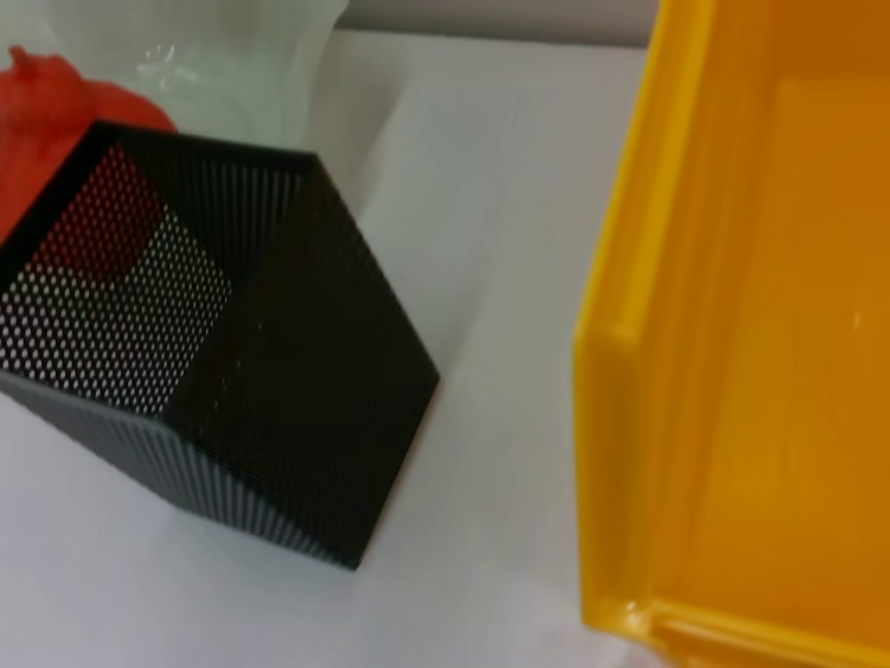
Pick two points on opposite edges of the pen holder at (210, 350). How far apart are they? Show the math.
Physical size ≈ 12.3 cm
Opposite edges: (12, 230), (426, 409)
Apparent size = √((426 - 12)² + (409 - 230)²) = 451 px
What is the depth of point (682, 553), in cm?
22.4
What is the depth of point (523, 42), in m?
0.36
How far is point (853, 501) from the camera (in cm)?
22.7
